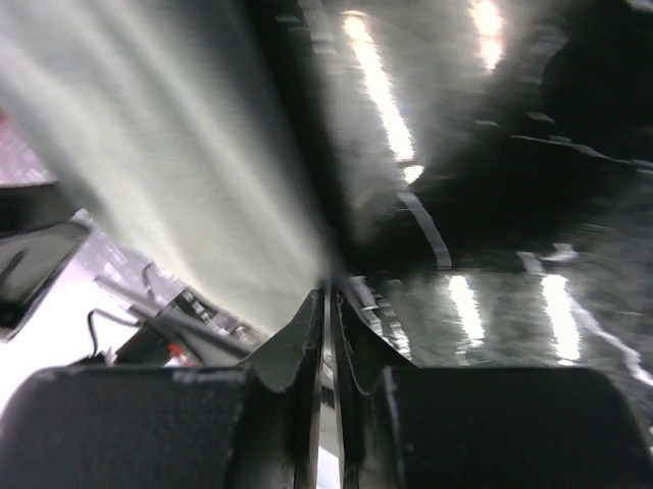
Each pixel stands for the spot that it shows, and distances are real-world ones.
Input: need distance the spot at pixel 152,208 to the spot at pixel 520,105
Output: About 15.5 centimeters.
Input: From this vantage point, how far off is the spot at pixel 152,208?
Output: About 17.6 centimeters.
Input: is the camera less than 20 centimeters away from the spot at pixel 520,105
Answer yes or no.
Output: Yes.
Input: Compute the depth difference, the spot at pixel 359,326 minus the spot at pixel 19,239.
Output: About -12.6 centimeters.
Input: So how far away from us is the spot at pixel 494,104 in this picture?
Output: About 7.3 centimeters.
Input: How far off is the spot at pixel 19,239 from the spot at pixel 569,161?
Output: About 27.6 centimeters.
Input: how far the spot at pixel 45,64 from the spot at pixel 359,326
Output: About 16.1 centimeters.
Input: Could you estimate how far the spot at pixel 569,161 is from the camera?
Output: About 7.1 centimeters.
